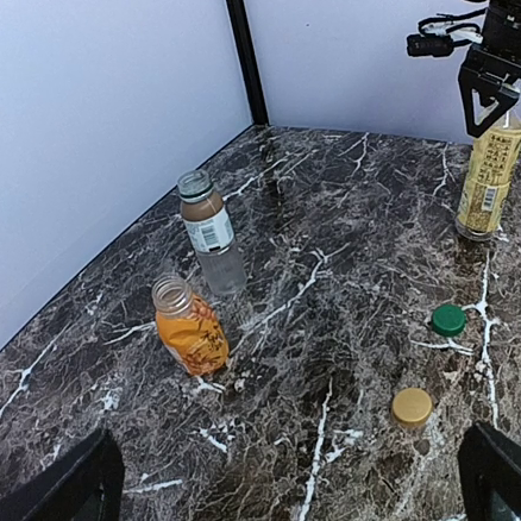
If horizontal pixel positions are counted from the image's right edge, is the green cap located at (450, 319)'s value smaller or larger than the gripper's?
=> smaller
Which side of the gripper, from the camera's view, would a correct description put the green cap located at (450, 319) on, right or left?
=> right
